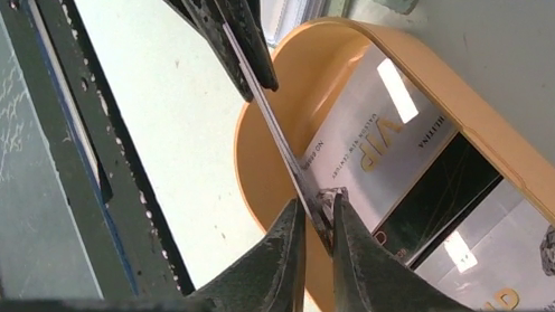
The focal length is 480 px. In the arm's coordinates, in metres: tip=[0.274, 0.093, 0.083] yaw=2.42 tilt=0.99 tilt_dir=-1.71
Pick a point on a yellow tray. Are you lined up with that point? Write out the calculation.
Yellow tray: at (318, 54)
Going straight down, the gripper lands at: (415, 182)
Error right in the image ≈ -0.043 m
Error up in the image ≈ 0.052 m
Image right, in the arm's axes = (cos(yaw), sin(yaw)) = (cos(2.42), sin(2.42)) = (-0.751, 0.661)
Image up, in the arm's axes = (-sin(yaw), cos(yaw)) = (-0.661, -0.751)
Move = error right × image right + error up × image up = -0.043 × (-0.751, 0.661) + 0.052 × (-0.661, -0.751) = (-0.002, -0.067) m
Goal = tip + move = (0.274, 0.093) + (-0.002, -0.067) = (0.272, 0.026) m
Length of the move = √((-0.002)² + (-0.067)²) = 0.067 m
Lined up (within 0.02 m)? 0.067 ≥ 0.02, so no
